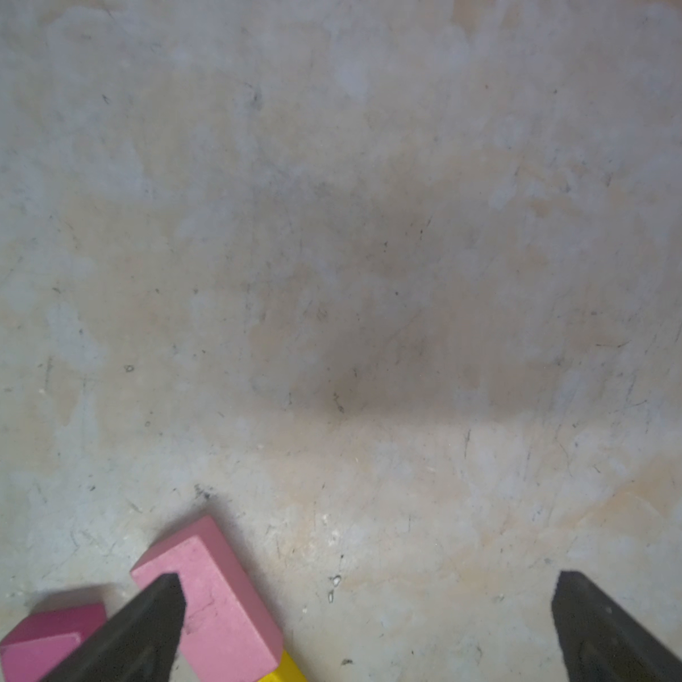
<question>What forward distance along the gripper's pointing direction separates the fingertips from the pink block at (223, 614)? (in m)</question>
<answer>Roughly 0.023 m.</answer>
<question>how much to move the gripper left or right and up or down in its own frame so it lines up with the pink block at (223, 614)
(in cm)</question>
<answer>5.6 cm to the left; 5.4 cm down.</answer>
